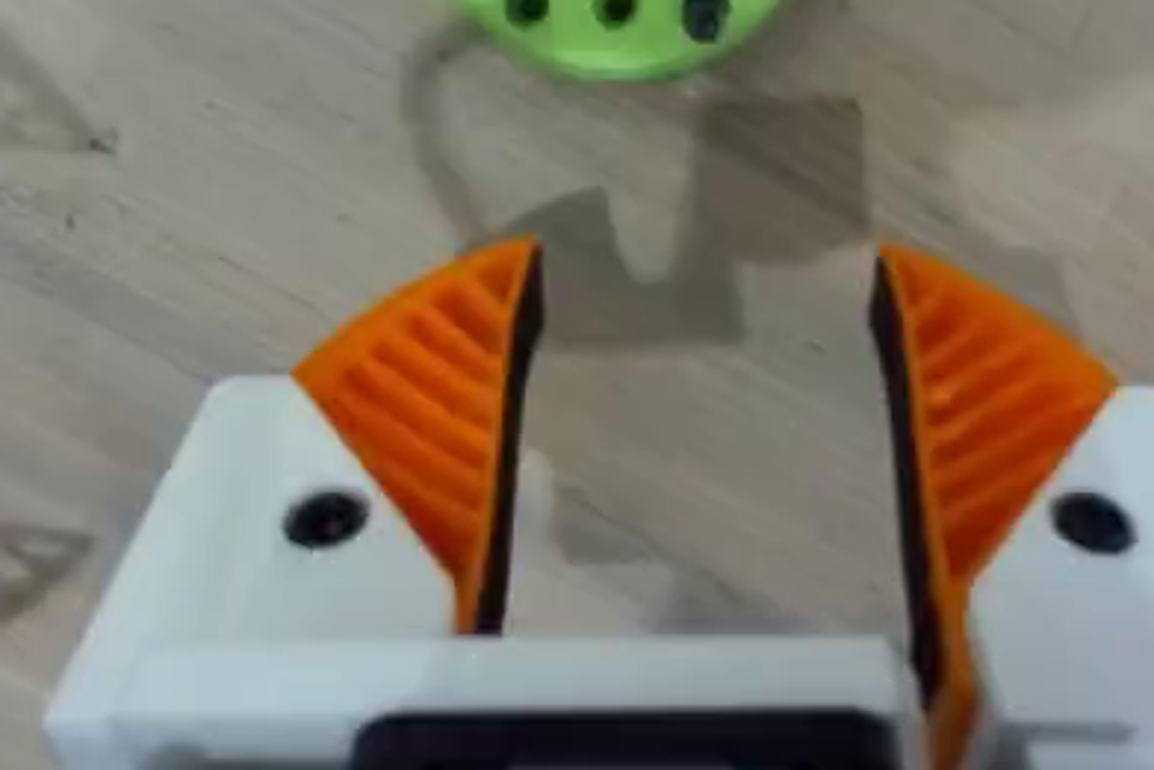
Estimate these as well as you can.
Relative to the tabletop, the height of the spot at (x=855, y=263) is 0.0cm.
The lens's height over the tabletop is 25.3cm.
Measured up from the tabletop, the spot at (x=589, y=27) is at 1.9cm.
